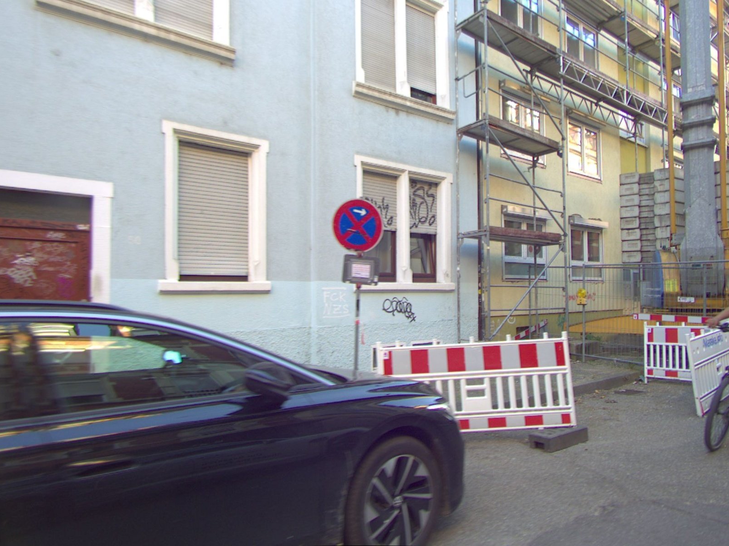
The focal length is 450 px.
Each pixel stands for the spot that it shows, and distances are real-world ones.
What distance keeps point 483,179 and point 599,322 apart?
13.6ft

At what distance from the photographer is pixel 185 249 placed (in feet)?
21.0

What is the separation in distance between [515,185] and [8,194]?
31.0 feet

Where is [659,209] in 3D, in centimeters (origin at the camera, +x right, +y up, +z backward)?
(744, 155, -1129)

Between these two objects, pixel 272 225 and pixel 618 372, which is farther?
pixel 618 372

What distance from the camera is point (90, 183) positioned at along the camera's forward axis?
557 centimetres

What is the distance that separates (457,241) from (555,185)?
4353 millimetres

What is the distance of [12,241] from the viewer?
5311mm

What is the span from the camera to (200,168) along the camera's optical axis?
258 inches

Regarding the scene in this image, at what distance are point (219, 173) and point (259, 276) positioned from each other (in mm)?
1590

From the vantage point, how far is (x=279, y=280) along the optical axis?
7.00m

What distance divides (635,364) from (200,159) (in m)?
8.49

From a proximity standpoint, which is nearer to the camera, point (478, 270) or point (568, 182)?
point (478, 270)

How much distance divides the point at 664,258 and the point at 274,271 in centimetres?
868

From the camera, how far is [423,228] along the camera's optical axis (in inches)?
351

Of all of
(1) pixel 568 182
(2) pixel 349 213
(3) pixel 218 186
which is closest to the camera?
(2) pixel 349 213

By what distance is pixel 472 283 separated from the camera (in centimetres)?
934

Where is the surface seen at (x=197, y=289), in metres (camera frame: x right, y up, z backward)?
(-2.35, -0.22, -6.29)

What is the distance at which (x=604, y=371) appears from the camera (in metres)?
8.02

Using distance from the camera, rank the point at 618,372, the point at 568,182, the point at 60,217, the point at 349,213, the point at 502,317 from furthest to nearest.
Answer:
the point at 568,182, the point at 502,317, the point at 618,372, the point at 60,217, the point at 349,213

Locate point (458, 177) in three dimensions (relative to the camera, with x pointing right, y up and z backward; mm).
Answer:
(1913, 1882, -9147)

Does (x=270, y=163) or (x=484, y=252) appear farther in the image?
(x=484, y=252)

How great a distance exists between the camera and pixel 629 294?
1413cm
